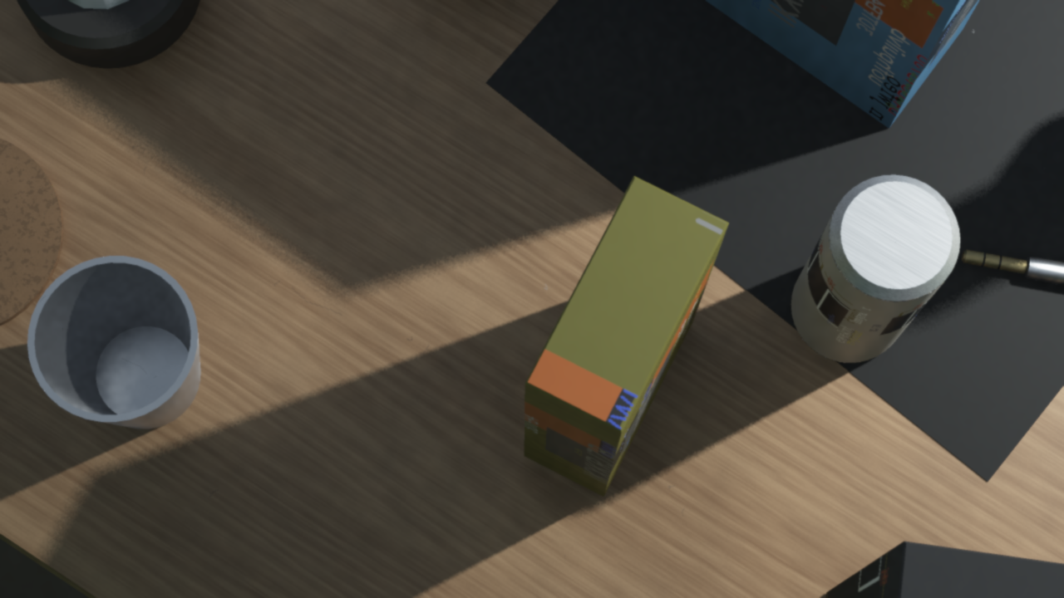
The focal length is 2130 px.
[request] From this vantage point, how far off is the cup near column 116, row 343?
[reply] 980mm
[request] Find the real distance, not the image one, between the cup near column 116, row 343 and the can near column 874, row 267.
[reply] 354mm
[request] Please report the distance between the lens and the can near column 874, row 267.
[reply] 856mm
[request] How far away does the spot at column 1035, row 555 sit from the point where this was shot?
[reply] 964mm
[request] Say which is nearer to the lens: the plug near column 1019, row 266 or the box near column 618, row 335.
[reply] The box
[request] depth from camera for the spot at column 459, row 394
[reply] 980mm
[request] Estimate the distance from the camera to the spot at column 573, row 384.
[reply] 800mm
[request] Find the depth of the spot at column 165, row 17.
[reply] 986mm
